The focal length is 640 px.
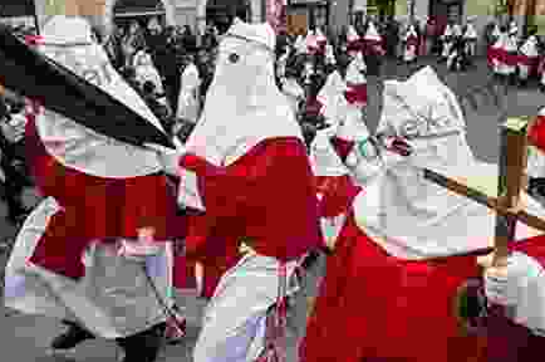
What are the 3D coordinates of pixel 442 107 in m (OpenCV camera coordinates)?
(0.59, -0.25, 2.20)

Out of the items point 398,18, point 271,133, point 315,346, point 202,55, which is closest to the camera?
point 315,346

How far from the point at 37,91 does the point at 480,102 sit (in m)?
12.6

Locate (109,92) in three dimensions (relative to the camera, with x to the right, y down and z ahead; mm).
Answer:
(-886, -483, 3512)

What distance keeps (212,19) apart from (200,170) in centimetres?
1615

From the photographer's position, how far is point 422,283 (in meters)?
2.03

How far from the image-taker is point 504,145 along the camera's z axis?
1453 mm

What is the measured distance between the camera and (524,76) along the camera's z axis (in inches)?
598

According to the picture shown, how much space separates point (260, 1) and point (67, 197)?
16527 millimetres

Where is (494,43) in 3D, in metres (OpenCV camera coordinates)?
(5.72, -3.55, 16.38)

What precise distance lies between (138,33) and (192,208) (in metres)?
11.2

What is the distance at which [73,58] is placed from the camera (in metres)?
3.53

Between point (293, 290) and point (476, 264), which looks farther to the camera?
point (293, 290)

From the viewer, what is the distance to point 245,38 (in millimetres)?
3202

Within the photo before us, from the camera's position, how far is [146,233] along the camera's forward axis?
351 centimetres

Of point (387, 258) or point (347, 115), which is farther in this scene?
point (347, 115)

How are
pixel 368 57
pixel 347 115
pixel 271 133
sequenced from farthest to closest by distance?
pixel 368 57
pixel 347 115
pixel 271 133

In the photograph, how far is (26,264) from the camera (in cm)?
373

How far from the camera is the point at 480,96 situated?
48.4 feet

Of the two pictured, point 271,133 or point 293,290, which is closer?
point 271,133

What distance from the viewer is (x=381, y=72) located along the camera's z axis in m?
17.2

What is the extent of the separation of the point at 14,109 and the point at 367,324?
593 cm

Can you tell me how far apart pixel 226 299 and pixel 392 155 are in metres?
1.33
